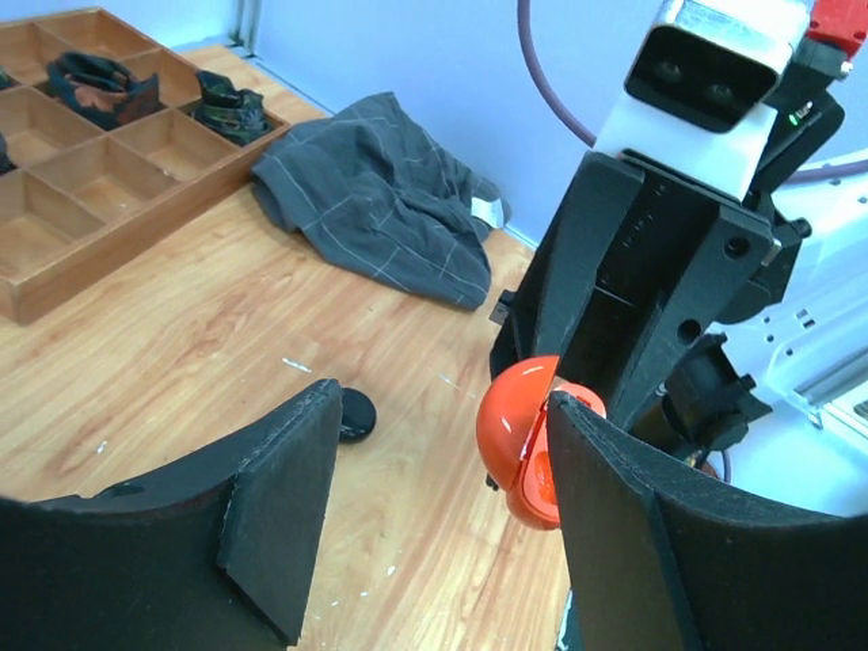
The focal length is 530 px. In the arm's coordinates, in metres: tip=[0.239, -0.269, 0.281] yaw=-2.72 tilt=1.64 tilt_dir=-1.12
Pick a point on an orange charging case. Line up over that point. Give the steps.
Orange charging case: at (513, 410)
Where the gripper would land: (285, 636)
Error right in the image ≈ 0.024 m
Error up in the image ≈ 0.002 m
Image right, in the arm's axes = (cos(yaw), sin(yaw)) = (cos(-2.72), sin(-2.72)) = (-0.912, -0.409)
Image up, in the arm's axes = (-sin(yaw), cos(yaw)) = (0.409, -0.912)
Move = error right · image right + error up · image up = 0.024 · (-0.912, -0.409) + 0.002 · (0.409, -0.912) = (-0.021, -0.012) m
Target = tip + move = (0.239, -0.269) + (-0.021, -0.012) = (0.218, -0.281) m
Length of the move = √((-0.021)² + (-0.012)²) = 0.024 m
Lined up to begin with (within 0.02 m)? 0.024 ≥ 0.02, so no
